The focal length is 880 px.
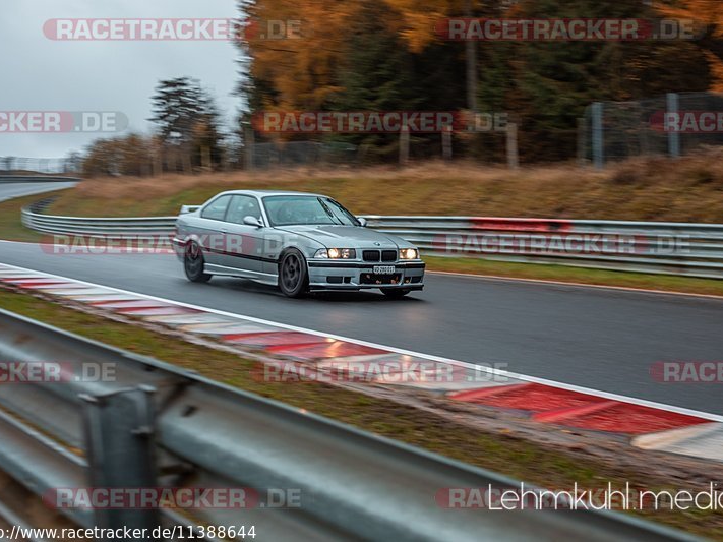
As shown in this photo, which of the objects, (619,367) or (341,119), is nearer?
(619,367)

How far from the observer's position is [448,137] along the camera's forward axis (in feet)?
101

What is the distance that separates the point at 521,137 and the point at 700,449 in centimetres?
2621

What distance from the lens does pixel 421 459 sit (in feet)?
6.23

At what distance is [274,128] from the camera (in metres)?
39.5

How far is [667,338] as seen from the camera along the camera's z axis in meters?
8.95

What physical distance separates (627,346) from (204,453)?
22.4ft

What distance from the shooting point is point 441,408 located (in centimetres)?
596

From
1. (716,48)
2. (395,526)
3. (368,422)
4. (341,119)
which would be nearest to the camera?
(395,526)

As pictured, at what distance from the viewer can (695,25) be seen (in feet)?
81.2

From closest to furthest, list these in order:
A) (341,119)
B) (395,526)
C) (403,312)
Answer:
(395,526), (403,312), (341,119)

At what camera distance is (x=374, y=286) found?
1158 cm

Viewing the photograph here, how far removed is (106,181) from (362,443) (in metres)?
42.7

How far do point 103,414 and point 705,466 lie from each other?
11.5 feet

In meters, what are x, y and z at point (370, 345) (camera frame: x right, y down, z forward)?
(0.09, 0.70, 8.30)

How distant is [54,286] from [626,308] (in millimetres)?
7935

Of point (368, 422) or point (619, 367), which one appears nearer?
point (368, 422)

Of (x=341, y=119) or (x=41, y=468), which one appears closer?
(x=41, y=468)

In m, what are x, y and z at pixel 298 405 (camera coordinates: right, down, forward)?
(-0.42, 0.90, 5.91)

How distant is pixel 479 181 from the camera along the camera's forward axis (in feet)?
82.2

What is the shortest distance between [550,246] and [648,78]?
15.9 m

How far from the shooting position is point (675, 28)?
90.5 feet

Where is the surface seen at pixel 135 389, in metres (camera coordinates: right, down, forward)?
(-0.61, 0.32, 2.37)
